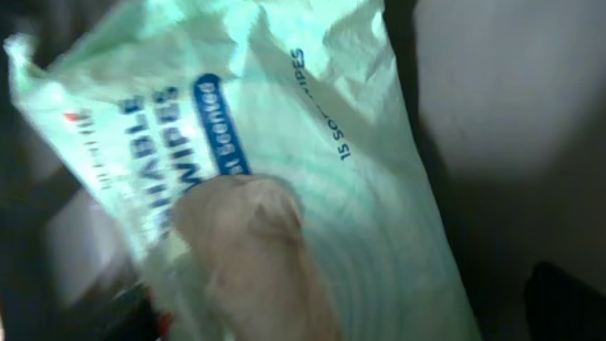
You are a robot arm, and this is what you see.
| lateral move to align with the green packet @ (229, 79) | Left 0.8 inches |
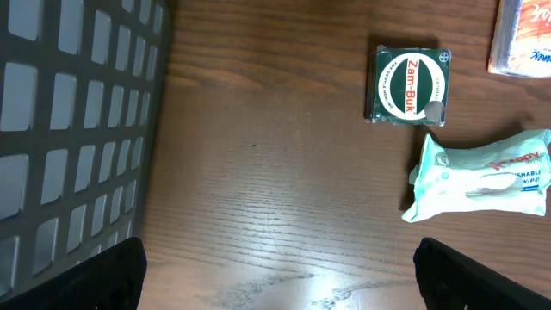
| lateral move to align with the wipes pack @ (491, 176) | Right 6.8 inches |
